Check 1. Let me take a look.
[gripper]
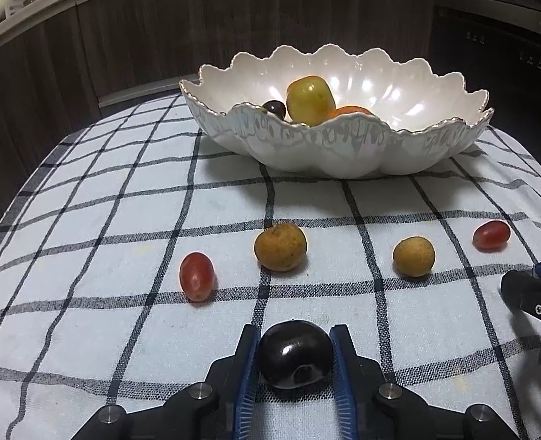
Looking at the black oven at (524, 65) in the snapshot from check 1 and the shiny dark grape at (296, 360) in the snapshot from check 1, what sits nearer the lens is the shiny dark grape.
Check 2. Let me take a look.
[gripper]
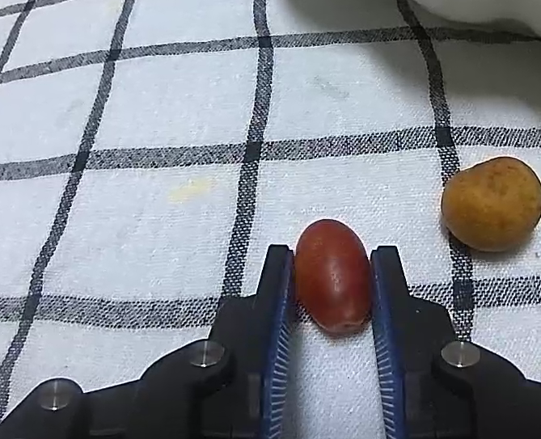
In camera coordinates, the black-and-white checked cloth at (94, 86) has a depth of 7.1 inches.
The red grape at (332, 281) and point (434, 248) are 1.4 inches apart.
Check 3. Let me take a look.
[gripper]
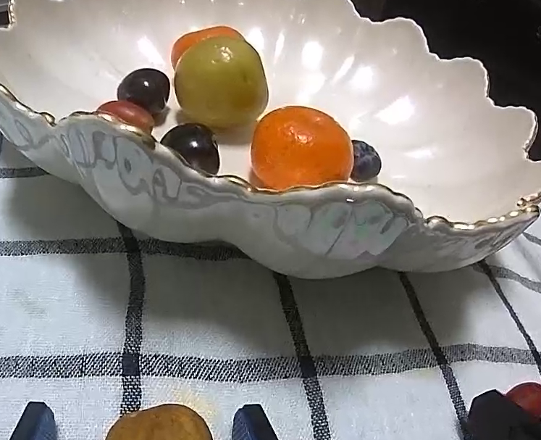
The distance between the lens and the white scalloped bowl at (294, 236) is 4.6 inches.
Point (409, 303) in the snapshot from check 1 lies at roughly 5.6 inches from the camera.
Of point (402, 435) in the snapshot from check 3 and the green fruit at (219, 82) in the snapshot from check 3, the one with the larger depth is the green fruit at (219, 82) in the snapshot from check 3.
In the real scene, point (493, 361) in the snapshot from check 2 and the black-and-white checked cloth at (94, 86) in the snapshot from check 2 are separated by 6.6 inches, point to point.
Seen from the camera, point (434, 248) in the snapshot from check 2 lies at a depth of 5.2 inches.
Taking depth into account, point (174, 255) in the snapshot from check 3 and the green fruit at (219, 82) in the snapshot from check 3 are 3.4 inches apart.
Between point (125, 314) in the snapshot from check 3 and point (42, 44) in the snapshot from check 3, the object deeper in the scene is point (42, 44) in the snapshot from check 3.
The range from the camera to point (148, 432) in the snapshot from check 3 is 3.7 inches.
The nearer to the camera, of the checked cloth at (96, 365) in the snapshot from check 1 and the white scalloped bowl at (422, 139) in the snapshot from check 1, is the checked cloth.
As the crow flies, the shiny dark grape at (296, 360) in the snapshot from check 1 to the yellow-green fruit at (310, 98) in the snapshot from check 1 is 9.1 inches.
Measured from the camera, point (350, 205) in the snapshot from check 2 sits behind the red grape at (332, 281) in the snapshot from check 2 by 1.1 inches.
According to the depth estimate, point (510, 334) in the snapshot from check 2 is 4.6 inches from the camera.
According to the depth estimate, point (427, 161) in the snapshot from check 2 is 5.8 inches from the camera.
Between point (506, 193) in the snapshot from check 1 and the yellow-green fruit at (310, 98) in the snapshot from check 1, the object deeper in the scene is the yellow-green fruit at (310, 98) in the snapshot from check 1.
